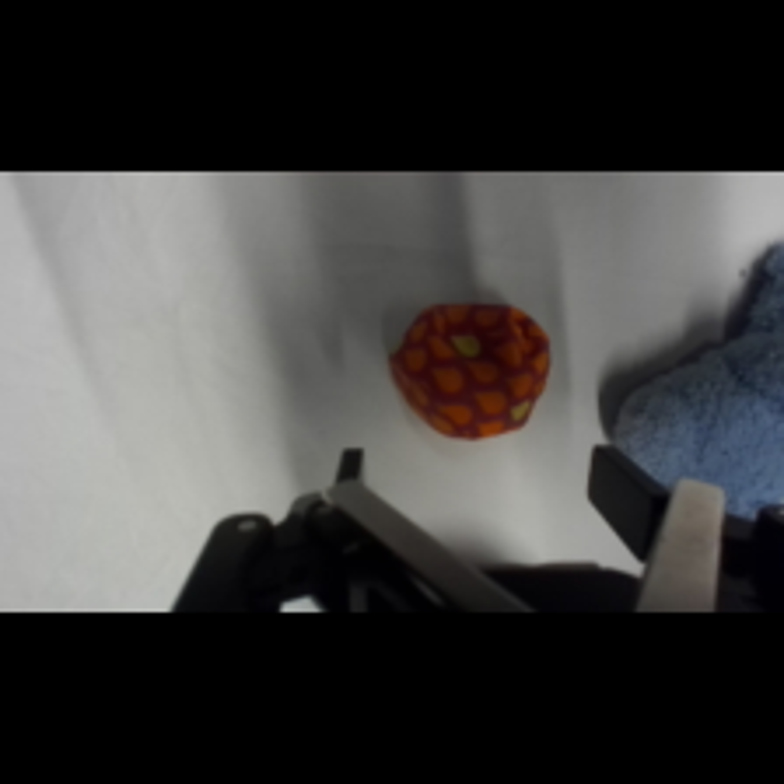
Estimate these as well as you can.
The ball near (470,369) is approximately 6.6 centimeters in width.
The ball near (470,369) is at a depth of 17.5 centimeters.
